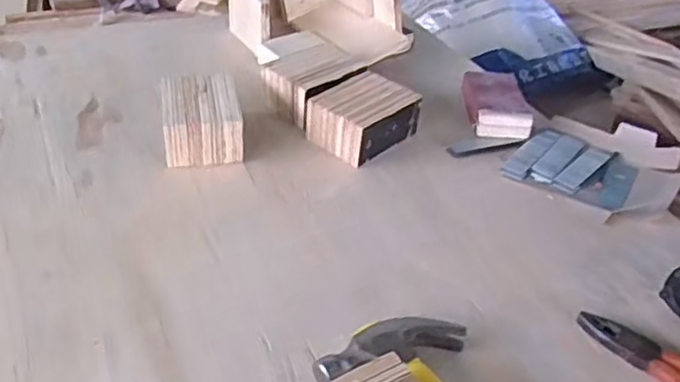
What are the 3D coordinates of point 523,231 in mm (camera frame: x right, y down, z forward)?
(204, 45, 751)

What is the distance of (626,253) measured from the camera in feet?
2.442

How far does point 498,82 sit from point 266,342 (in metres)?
0.553

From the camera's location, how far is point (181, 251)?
27.70 inches

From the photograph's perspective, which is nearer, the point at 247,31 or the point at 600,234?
the point at 600,234

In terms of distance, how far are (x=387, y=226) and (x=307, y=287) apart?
0.404 ft

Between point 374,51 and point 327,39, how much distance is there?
0.262 ft

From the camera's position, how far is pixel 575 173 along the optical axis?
841 millimetres

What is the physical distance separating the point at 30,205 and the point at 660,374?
659 millimetres

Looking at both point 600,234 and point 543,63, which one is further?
point 543,63

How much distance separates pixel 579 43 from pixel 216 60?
988 mm

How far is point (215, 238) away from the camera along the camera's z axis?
722mm

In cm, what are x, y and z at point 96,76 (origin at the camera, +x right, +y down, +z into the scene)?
(-35.7, -16.7, 98.9)

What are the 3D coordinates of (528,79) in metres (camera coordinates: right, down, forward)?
(0.423, -0.250, 1.509)

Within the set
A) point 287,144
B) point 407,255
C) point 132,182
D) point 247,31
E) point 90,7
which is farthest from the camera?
point 90,7

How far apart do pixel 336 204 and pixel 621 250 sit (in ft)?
1.056

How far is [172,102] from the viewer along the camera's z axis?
82.1cm

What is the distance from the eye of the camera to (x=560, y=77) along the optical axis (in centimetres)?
152.9

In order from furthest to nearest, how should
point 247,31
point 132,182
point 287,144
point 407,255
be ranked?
1. point 247,31
2. point 287,144
3. point 132,182
4. point 407,255

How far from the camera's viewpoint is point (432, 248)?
71.7cm

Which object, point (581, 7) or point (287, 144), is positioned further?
point (581, 7)

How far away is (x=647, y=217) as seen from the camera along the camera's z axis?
0.785m

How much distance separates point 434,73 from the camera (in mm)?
1040
